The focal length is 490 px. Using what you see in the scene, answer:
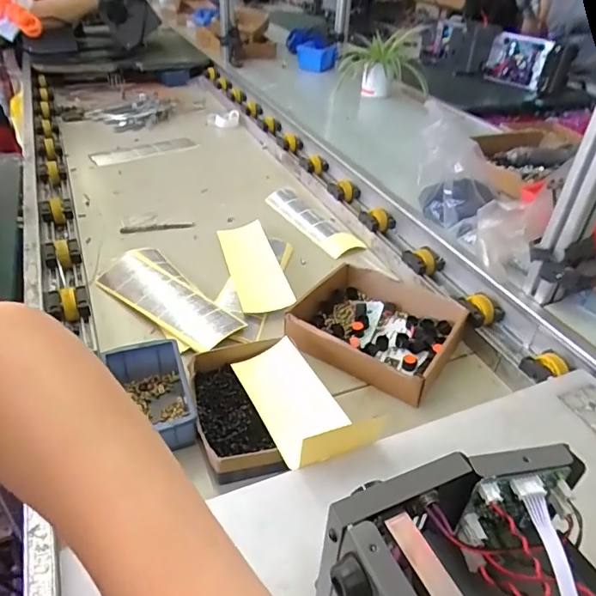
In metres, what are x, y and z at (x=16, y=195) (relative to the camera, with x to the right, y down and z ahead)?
(-0.480, -0.175, 0.845)

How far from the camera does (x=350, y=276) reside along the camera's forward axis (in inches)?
32.54

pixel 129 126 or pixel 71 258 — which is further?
pixel 129 126

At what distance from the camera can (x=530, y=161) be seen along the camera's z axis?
109.7 centimetres

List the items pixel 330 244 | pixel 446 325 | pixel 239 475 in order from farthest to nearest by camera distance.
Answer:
pixel 330 244
pixel 446 325
pixel 239 475

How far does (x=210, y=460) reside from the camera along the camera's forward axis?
0.506m

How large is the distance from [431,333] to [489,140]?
0.651 m

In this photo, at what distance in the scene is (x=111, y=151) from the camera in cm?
131.0

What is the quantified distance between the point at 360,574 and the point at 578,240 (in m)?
0.554

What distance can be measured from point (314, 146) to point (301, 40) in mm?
975

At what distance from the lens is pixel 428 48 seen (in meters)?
2.138

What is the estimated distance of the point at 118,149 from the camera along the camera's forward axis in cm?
133.0

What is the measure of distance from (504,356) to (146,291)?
0.541m

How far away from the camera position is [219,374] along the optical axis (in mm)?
643

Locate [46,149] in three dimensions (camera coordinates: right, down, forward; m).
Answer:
(-0.583, -0.346, 1.149)

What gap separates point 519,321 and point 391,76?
1.097 metres

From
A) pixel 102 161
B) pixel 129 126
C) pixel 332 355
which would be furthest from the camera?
pixel 129 126

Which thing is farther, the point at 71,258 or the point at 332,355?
the point at 71,258

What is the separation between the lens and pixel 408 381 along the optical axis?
24.50 inches

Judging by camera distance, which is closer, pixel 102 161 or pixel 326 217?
pixel 326 217

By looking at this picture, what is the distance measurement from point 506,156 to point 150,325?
863 mm

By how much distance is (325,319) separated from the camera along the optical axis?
2.504 feet

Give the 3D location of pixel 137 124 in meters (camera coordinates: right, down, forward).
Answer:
(-0.473, -0.513, 1.460)
